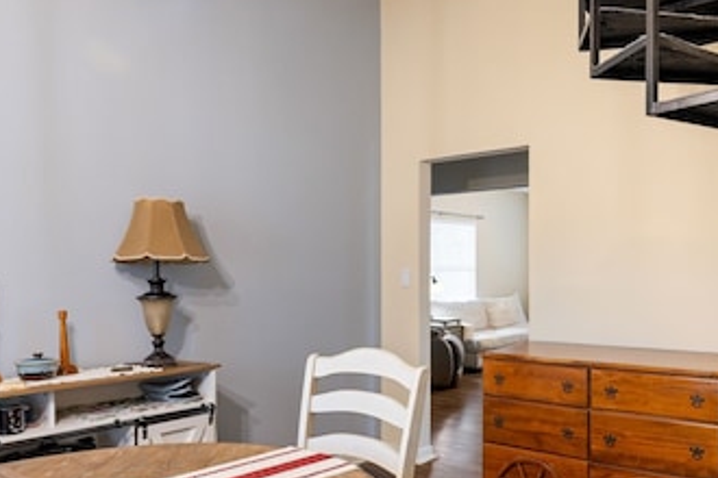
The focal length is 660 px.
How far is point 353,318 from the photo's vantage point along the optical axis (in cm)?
419

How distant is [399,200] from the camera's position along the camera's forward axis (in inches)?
168

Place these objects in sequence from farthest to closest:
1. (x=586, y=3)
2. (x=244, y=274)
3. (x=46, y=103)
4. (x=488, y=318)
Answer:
(x=488, y=318) > (x=244, y=274) > (x=46, y=103) > (x=586, y=3)

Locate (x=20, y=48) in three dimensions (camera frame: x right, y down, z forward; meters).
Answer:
(-1.35, -0.78, 3.05)

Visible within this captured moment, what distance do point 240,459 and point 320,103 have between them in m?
2.66

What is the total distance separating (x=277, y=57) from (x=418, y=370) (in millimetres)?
2558

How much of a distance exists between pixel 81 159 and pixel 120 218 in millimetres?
301

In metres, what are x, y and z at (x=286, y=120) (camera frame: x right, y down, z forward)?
(-0.38, -0.66, 3.89)

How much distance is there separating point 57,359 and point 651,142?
284cm

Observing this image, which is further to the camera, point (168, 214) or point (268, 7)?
point (268, 7)

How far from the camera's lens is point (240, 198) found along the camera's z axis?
12.1ft

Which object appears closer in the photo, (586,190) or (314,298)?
(586,190)

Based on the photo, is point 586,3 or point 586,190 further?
point 586,190

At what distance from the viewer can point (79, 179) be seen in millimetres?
3184

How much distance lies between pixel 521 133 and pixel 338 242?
1.30 metres

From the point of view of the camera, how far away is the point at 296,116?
3.94 metres

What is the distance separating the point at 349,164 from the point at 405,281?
2.68 feet

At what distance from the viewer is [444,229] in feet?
28.3

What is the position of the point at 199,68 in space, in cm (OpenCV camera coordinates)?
(-77, -86, 357)

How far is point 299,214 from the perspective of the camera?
3941 mm

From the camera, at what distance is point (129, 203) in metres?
3.32

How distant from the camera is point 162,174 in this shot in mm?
3431

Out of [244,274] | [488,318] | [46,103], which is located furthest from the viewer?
[488,318]
